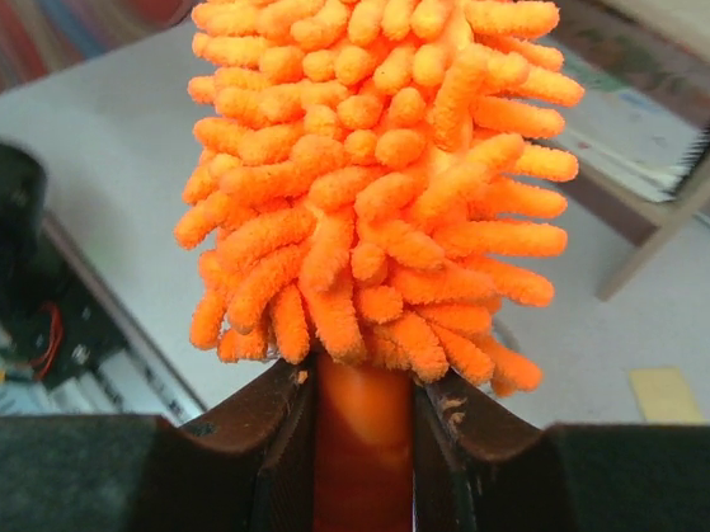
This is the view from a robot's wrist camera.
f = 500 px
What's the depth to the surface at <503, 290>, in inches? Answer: Its depth is about 4.4 inches.
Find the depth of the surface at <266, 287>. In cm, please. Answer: 10.6 centimeters.
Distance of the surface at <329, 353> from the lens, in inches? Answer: 4.0 inches from the camera.
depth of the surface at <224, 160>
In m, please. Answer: Roughly 0.115 meters.
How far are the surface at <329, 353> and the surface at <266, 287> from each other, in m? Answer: It's about 0.019 meters.
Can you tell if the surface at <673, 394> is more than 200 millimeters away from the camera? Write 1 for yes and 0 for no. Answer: 1
